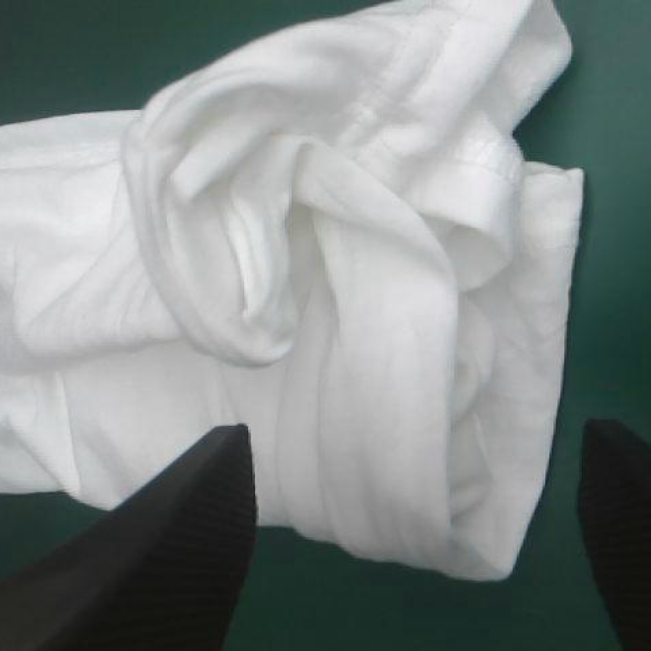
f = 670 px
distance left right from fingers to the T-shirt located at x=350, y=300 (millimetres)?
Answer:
left: 13 millimetres
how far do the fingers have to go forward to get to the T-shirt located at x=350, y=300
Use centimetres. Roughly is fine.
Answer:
4 centimetres
